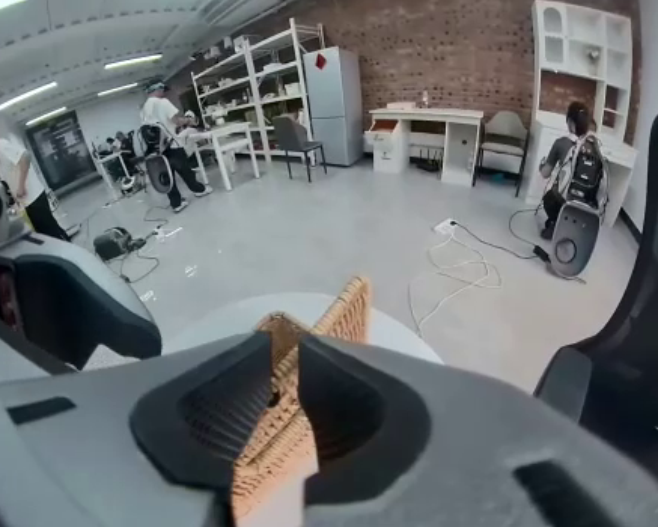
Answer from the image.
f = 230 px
**Question:** How far does the camera sit from the spot at pixel (243, 167), in meters? Digits only.
**Answer:** 3.38

**Question:** Guess how far the spot at pixel (342, 80) is from the lens. Measure in meters. Digits only.
**Answer:** 2.15

**Question:** distance camera the spot at pixel (469, 313)
Measure in meters. Digits only.
**Answer:** 1.16

**Question:** In this picture, how far from the camera is the spot at pixel (118, 182), in meters? Digits only.
**Answer:** 3.75

**Question:** Which of the spot at pixel (453, 198) and the spot at pixel (365, 166) is at the front, depth-wise?
**Answer:** spot at pixel (453, 198)

**Question:** Please report the distance between the lens and the spot at pixel (86, 223). Measure in meters. Digits only.
**Answer:** 2.29

